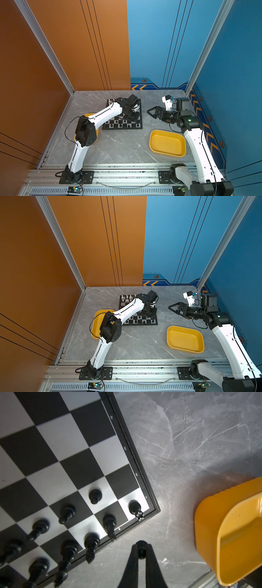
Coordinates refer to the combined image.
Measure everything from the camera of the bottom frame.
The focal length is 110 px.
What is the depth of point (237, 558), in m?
0.25
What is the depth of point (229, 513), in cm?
16.5
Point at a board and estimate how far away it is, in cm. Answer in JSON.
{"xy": [140, 473], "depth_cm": 15.5}
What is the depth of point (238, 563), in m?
0.24
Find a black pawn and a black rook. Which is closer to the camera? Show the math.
Black pawn: pixel (141, 553), depth ≈ 8.7 cm
Black rook: pixel (135, 508), depth ≈ 15.8 cm
Comparison: 8.7 < 15.8
Answer: black pawn
